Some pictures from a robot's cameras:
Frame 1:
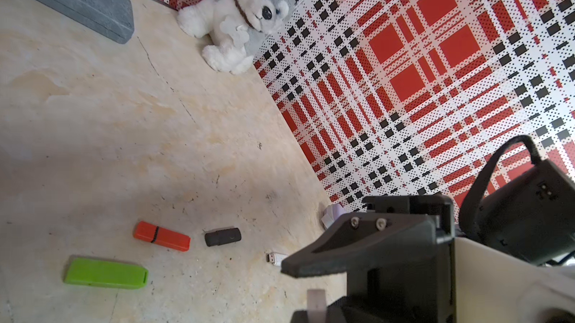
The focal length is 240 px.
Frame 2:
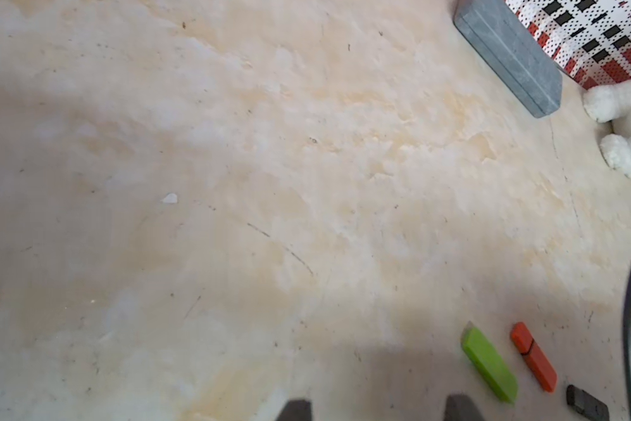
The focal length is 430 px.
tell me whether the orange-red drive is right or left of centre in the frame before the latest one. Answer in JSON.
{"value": "left"}
